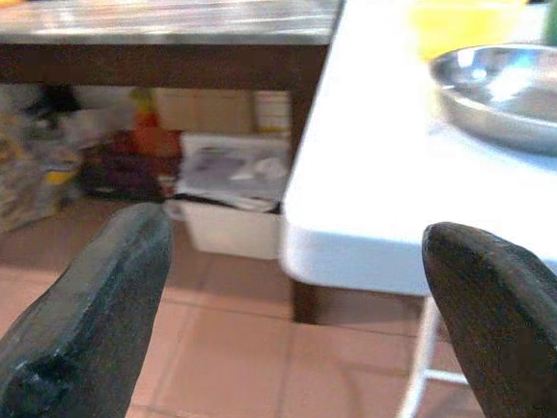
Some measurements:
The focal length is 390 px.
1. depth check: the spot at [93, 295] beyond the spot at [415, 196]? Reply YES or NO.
NO
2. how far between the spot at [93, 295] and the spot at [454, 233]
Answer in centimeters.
roughly 7.7 cm
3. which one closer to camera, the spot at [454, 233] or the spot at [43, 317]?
the spot at [43, 317]
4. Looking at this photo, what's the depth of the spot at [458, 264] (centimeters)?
roughly 8.7 cm
